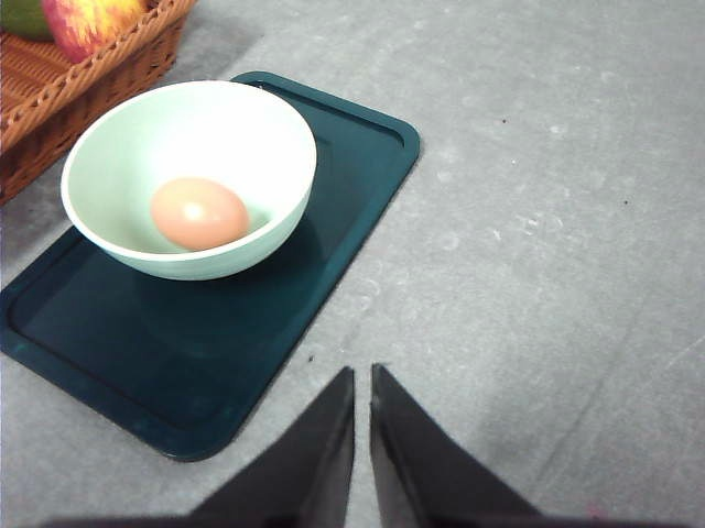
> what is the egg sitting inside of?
a pale green bowl
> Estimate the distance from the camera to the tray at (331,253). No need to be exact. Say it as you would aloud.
Three hundred ten millimetres
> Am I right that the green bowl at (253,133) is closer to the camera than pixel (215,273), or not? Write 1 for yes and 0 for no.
0
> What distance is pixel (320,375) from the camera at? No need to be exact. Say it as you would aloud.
Two hundred seventy millimetres
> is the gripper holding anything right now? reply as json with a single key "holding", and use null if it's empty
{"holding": null}
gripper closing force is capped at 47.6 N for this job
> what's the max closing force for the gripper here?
the gripper's closing force is capped at 47.6 N.
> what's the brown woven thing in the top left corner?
a wicker basket
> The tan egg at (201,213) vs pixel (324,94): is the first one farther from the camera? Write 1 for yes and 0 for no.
0
